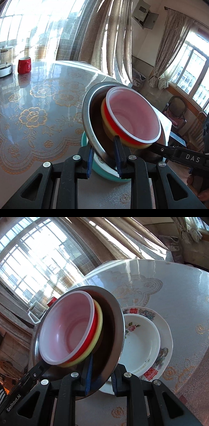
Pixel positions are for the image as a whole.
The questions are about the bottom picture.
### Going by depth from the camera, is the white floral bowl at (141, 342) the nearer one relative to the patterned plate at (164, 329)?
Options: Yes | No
No

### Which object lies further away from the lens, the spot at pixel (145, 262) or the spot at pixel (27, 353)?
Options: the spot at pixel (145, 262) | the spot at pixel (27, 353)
the spot at pixel (27, 353)

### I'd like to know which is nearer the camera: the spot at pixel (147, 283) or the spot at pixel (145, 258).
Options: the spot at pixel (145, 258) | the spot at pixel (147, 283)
the spot at pixel (147, 283)

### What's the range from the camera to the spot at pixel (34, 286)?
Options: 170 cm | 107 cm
107 cm

